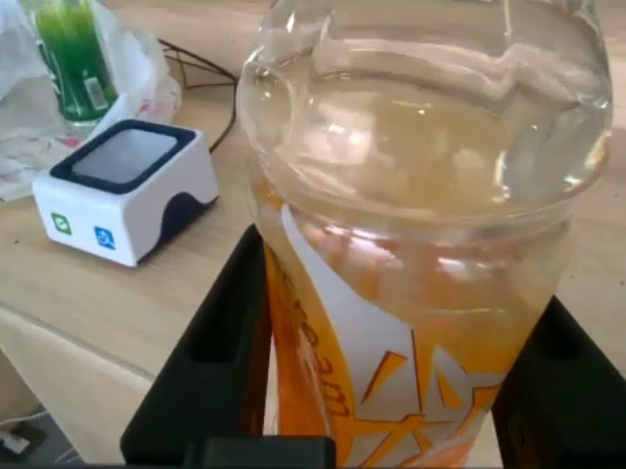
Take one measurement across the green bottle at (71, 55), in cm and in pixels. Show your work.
True span ~ 6.3 cm
Edges: (46, 65), (100, 45)
Span in the image = sqrt((100 - 46)**2 + (65 - 45)**2) = 58 px
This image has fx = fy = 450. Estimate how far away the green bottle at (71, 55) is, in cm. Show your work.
Depth = focal length * true span / span in the image = 450 * 6.3 / 58 = 48.9 cm
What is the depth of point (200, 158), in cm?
37.9
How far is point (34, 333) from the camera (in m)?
0.306
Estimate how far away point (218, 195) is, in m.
0.417
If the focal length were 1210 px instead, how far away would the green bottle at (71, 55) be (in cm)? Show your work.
Depth = focal length * true span / span in the image = 1210 * 6.3 / 58 = 131.4 cm
